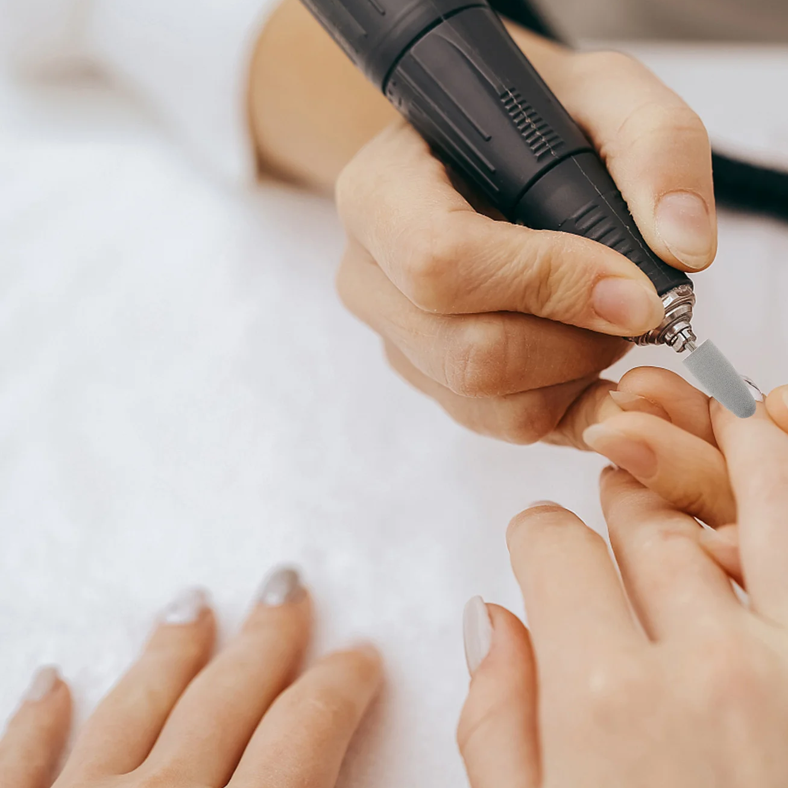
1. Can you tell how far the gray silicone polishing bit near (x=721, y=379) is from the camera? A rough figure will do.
About 9 inches from the camera.
